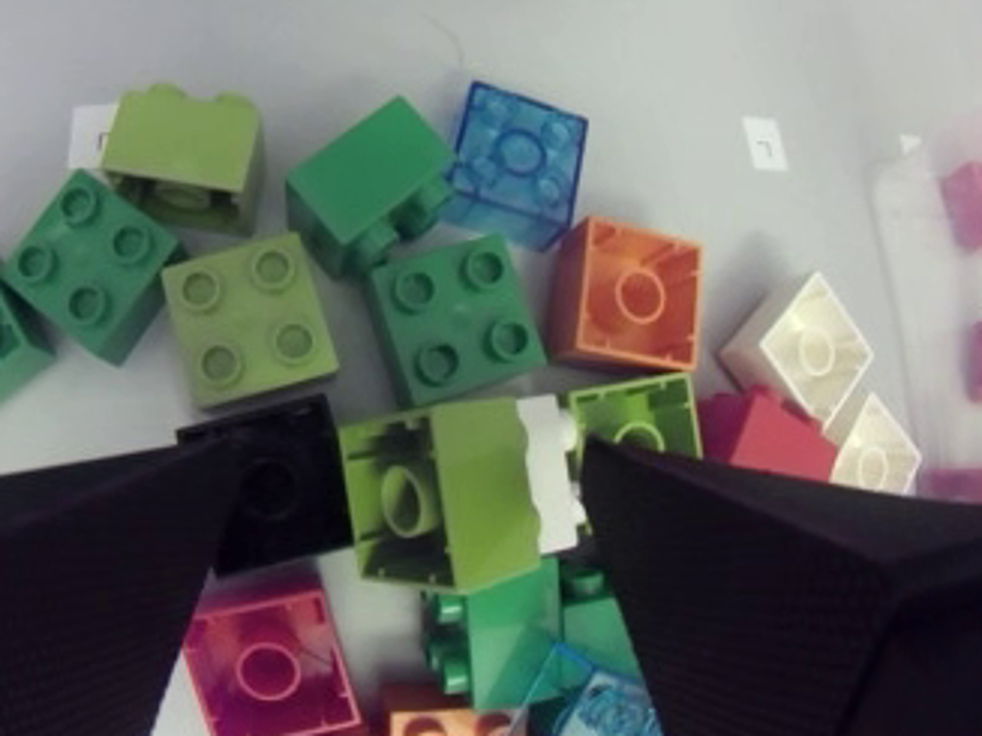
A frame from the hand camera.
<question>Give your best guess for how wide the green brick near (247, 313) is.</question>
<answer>Something like 3.1 cm.</answer>
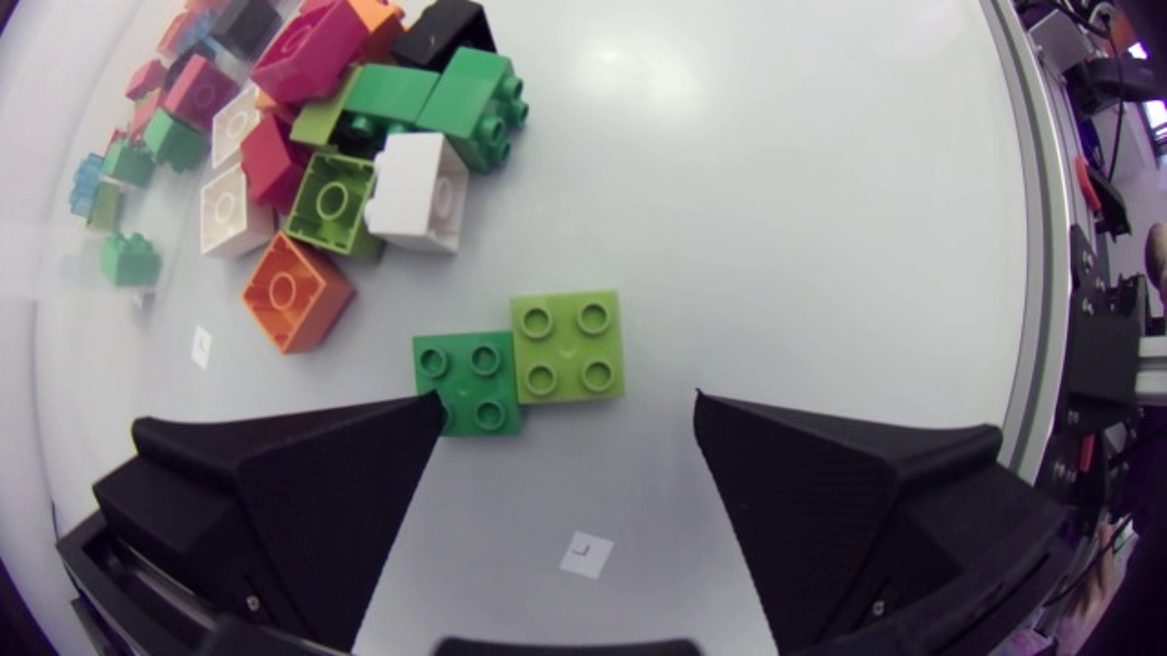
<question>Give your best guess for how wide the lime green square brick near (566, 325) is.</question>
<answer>Something like 3.0 cm.</answer>
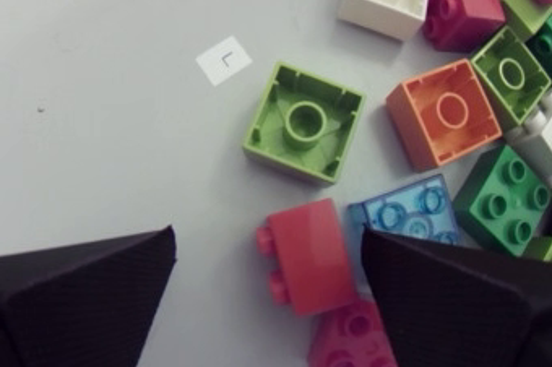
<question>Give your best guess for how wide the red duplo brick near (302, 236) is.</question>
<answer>Something like 1.9 cm.</answer>
